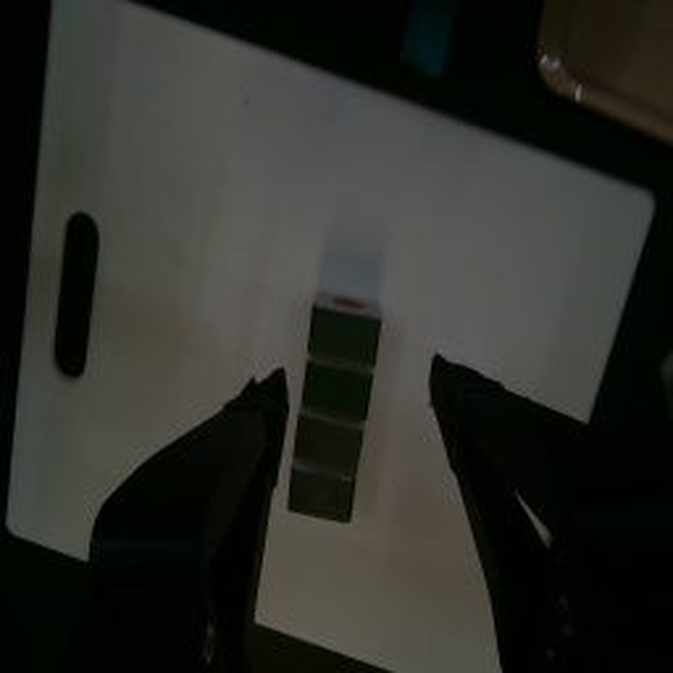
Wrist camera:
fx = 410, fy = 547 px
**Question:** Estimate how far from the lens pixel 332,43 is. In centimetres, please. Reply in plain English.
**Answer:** Relative to the camera, pixel 332,43 sits at a depth of 23.5 centimetres.

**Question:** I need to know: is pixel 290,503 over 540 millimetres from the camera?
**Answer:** No.

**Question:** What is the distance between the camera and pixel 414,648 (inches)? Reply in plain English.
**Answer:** In camera coordinates, pixel 414,648 has a depth of 11.1 inches.

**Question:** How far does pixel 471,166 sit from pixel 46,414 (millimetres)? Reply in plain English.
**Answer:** Pixel 46,414 and pixel 471,166 are 299 millimetres apart.

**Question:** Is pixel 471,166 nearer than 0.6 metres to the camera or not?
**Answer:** Yes.

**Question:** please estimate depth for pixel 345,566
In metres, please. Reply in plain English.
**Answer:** The z-distance from the camera to pixel 345,566 is 0.277 metres.

